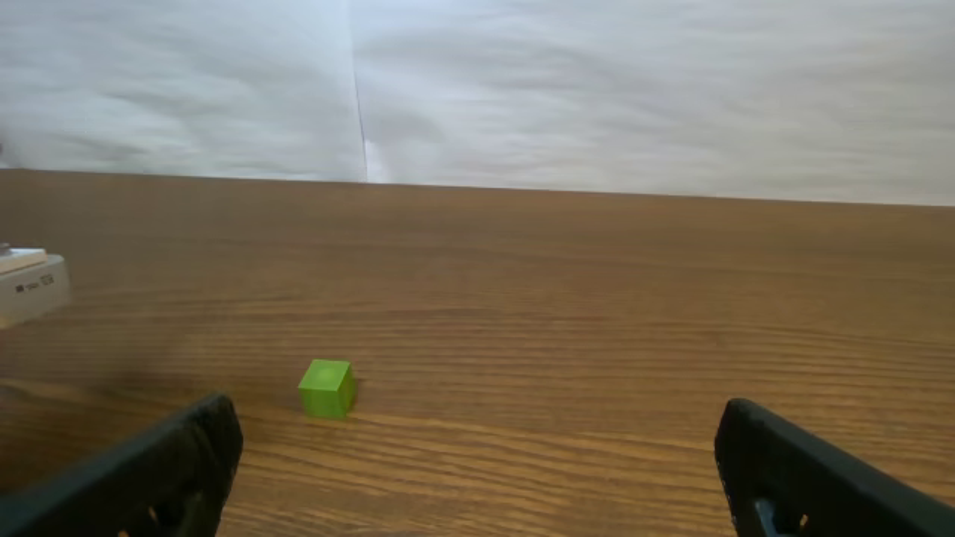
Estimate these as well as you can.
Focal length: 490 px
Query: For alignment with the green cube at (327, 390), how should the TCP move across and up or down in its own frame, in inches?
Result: Left by 3.7 inches, then down by 5.3 inches
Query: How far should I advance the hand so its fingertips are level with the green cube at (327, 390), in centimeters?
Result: 15.7 centimeters
